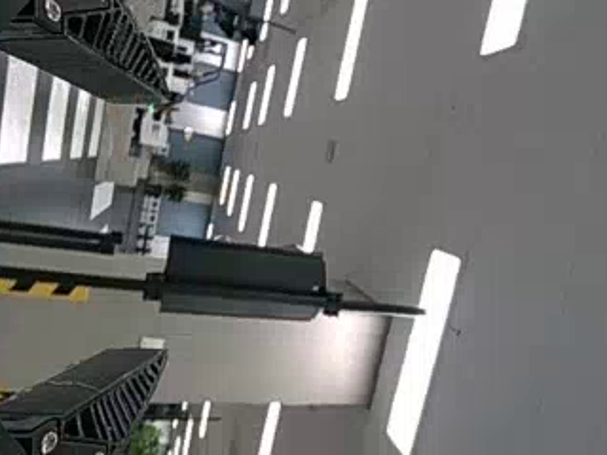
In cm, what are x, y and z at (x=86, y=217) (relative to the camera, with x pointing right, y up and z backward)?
(-293.0, 14.2, -565.2)

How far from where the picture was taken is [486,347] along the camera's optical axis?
1955 mm

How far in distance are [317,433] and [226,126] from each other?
812.4cm

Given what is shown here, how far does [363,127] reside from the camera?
12.171 feet

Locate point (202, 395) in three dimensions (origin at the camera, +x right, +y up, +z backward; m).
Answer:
(-0.604, -1.004, -2.476)

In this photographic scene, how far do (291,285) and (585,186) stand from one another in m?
1.282

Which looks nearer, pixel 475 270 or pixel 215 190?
pixel 475 270

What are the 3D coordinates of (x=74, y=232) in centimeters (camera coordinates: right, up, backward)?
(-130.8, -2.7, -240.0)

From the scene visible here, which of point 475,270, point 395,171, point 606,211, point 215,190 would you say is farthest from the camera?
point 215,190

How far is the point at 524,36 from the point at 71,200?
4604mm

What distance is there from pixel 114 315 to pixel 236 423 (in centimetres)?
478.7

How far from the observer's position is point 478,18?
7.832 ft

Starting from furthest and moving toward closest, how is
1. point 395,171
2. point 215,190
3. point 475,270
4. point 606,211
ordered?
point 215,190
point 395,171
point 475,270
point 606,211

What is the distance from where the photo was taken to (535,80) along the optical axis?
1.912 m

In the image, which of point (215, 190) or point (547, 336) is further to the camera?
point (215, 190)

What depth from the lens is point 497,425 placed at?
1.825 m

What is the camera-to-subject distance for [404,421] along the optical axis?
247.1 cm

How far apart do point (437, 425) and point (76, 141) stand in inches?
173.00

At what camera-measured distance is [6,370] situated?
2.143 m

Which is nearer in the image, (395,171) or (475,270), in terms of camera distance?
(475,270)

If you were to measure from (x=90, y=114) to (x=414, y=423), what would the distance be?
469.9cm

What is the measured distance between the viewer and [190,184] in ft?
33.262

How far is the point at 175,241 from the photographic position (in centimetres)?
171.2
